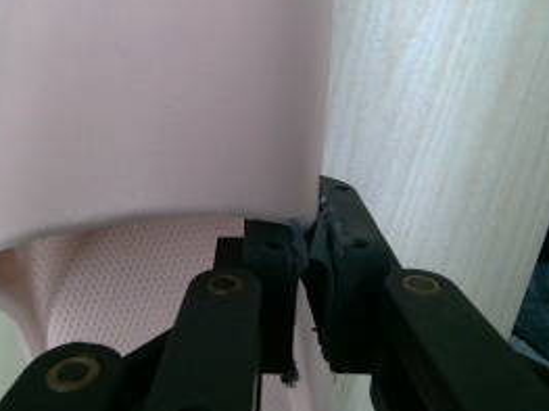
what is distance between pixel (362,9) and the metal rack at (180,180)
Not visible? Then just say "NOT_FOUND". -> NOT_FOUND
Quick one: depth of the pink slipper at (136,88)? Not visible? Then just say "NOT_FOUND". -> 0.085 m.
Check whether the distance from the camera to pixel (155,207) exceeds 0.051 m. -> Yes.
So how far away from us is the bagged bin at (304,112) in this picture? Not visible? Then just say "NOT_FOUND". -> NOT_FOUND
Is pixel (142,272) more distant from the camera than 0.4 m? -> No.
